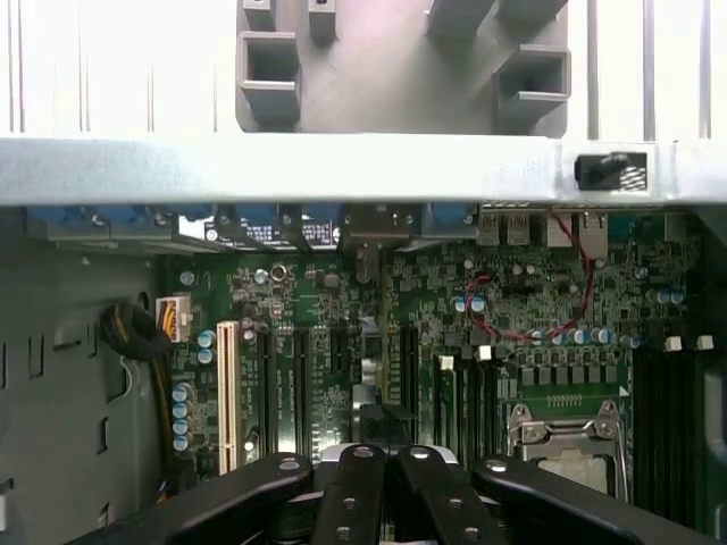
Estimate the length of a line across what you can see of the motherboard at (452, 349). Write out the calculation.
Physical span ≈ 26.5 cm
Endpoints: (190, 339), (632, 357)
Span in pixels = √((632 − 190)² + (357 − 339)²) = 442 px
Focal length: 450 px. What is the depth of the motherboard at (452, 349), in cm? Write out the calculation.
Distance = focal length × physical span ÷ span in pixels = 450 × 26.5 ÷ 442 = 27.0 cm
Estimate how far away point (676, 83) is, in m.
0.296
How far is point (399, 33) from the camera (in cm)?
27.8
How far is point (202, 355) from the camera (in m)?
0.246
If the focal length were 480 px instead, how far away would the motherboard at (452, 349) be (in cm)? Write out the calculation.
Distance = focal length × physical span ÷ span in pixels = 480 × 26.5 ÷ 442 = 28.8 cm
